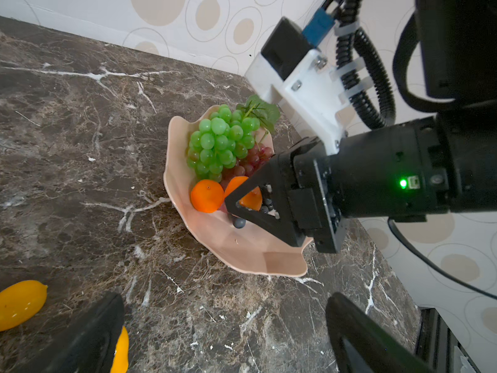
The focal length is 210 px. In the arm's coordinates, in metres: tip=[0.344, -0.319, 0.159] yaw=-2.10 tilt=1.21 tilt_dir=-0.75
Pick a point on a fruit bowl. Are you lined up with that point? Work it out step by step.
Fruit bowl: pixel (248, 249)
Where the gripper would land if it went straight down: (141, 339)
Error right in the image ~ 0.111 m
Error up in the image ~ 0.094 m
Image right, in the arm's axes = (cos(yaw), sin(yaw)) = (cos(-2.10), sin(-2.10)) = (-0.505, -0.863)
Image up, in the arm's axes = (-sin(yaw), cos(yaw)) = (0.863, -0.505)
Move = error right * image right + error up * image up = 0.111 * (-0.505, -0.863) + 0.094 * (0.863, -0.505) = (0.025, -0.143) m
New position = tip + move = (0.344, -0.319) + (0.025, -0.143) = (0.369, -0.462) m
Distance to move = sqrt(0.025**2 + (-0.143)**2) = 0.145 m
Lined up (within 0.02 m)? 0.145 >= 0.02, so no
